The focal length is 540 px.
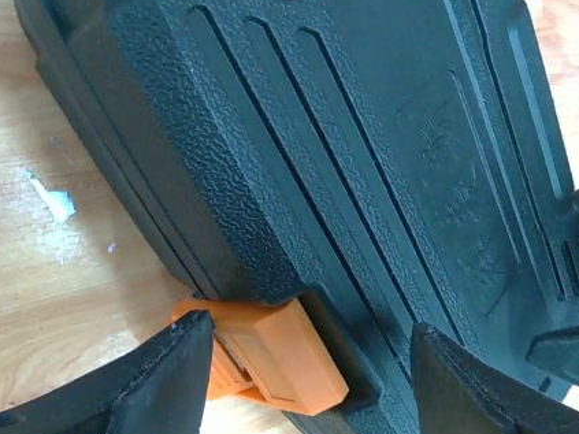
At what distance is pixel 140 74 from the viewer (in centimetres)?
10.7

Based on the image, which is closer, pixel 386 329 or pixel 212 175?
pixel 212 175

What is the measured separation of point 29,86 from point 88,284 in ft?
0.191

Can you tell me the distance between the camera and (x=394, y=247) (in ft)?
0.483

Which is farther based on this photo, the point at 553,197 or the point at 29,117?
the point at 553,197

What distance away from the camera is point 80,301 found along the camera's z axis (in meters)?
0.163

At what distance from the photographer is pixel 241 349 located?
0.460 feet

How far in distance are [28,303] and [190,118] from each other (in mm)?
82

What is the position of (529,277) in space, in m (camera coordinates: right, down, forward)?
(0.087, 0.022, 0.189)

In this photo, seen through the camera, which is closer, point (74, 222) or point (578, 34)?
point (74, 222)

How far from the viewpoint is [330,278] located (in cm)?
13.5

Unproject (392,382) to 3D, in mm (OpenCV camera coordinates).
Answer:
(30, 48, 150)

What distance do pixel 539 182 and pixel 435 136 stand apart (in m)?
0.059

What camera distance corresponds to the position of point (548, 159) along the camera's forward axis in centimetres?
19.0

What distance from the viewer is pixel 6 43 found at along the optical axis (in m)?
0.149

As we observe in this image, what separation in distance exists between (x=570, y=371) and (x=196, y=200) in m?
0.142

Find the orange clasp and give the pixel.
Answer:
(277,356)

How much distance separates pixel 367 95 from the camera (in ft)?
0.455
